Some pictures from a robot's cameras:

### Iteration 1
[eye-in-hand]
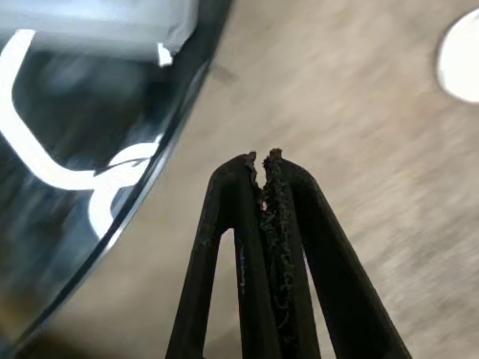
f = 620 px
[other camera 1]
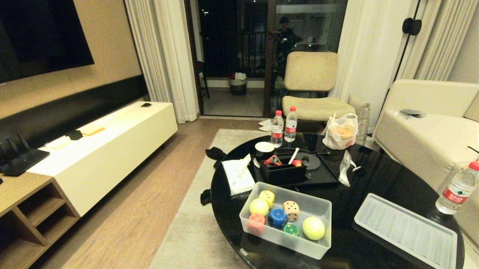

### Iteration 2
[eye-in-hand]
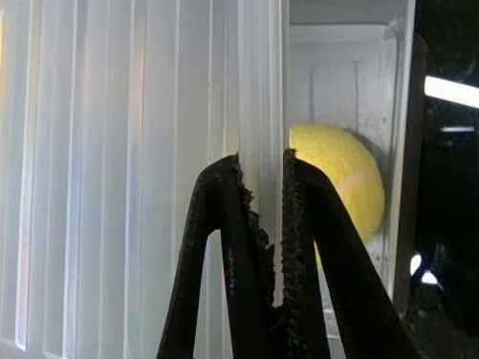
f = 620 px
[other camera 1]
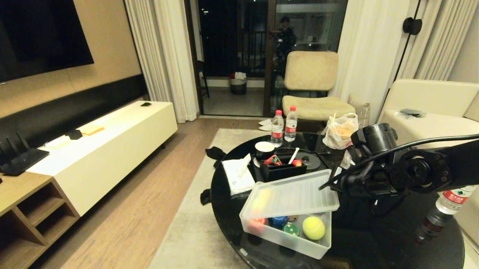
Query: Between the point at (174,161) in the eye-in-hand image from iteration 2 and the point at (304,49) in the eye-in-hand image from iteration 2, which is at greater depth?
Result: Of the pair the point at (174,161) in the eye-in-hand image from iteration 2 and the point at (304,49) in the eye-in-hand image from iteration 2, the one farther out is the point at (304,49) in the eye-in-hand image from iteration 2.
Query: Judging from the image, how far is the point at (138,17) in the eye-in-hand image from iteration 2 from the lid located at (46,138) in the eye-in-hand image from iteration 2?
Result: The vector from the point at (138,17) in the eye-in-hand image from iteration 2 to the lid located at (46,138) in the eye-in-hand image from iteration 2 has a length of 5.9 centimeters.
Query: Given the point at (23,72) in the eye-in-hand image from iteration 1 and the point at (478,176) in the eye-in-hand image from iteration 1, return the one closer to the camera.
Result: Depth-wise, of the point at (23,72) in the eye-in-hand image from iteration 1 and the point at (478,176) in the eye-in-hand image from iteration 1, the nearer is the point at (23,72) in the eye-in-hand image from iteration 1.
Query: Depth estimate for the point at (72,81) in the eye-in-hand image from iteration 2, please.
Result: The point at (72,81) in the eye-in-hand image from iteration 2 has a depth from the camera of 20.1 centimeters.
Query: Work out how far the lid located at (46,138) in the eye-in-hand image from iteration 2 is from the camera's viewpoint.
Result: In camera coordinates, the lid located at (46,138) in the eye-in-hand image from iteration 2 has a depth of 21.0 centimeters.
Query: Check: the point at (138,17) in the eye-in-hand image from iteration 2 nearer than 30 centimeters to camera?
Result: Yep.
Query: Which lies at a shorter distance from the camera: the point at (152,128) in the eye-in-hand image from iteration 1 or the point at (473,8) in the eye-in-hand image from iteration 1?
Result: Depth-wise, of the point at (152,128) in the eye-in-hand image from iteration 1 and the point at (473,8) in the eye-in-hand image from iteration 1, the nearer is the point at (152,128) in the eye-in-hand image from iteration 1.
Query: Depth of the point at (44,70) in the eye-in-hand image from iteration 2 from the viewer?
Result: The point at (44,70) in the eye-in-hand image from iteration 2 sits 21.3 centimeters from the camera.
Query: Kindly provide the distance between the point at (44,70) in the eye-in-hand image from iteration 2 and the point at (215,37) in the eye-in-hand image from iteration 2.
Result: The distance of the point at (44,70) in the eye-in-hand image from iteration 2 from the point at (215,37) in the eye-in-hand image from iteration 2 is about 8.5 centimeters.
